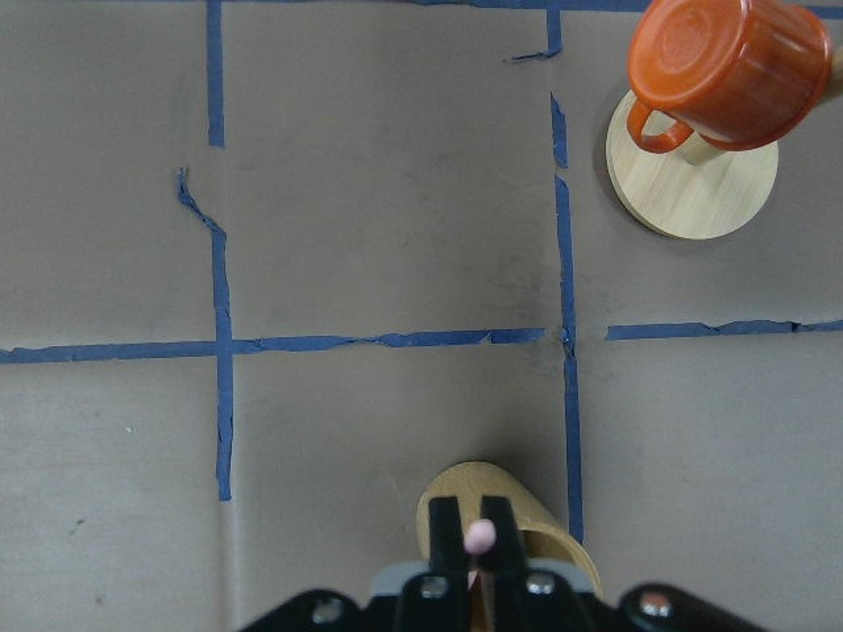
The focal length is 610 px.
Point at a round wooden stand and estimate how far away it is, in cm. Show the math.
Pixel: (692, 183)
Edges: (606, 148), (764, 204)
Apparent size = sqrt((764 - 606)^2 + (204 - 148)^2) = 168 px
True size: about 12.2 cm
Depth = focal length * true size / apparent size = 610 * 12.2 / 168 = 44.3 cm
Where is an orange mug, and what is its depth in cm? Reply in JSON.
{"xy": [723, 66], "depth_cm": 27.5}
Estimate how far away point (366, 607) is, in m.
0.115
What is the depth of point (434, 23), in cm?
42.4
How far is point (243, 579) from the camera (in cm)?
40.1
